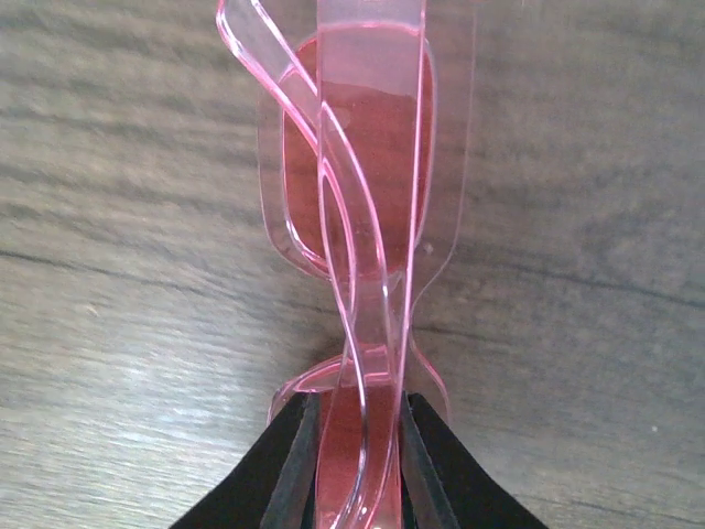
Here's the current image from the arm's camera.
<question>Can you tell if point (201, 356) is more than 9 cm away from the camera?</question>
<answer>yes</answer>
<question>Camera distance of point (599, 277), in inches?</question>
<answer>4.5 in</answer>
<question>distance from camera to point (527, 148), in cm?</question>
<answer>11.1 cm</answer>
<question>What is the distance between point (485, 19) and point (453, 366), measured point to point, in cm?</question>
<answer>9.0 cm</answer>
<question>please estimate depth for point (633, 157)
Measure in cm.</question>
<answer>11.1 cm</answer>
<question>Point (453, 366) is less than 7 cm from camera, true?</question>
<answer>no</answer>
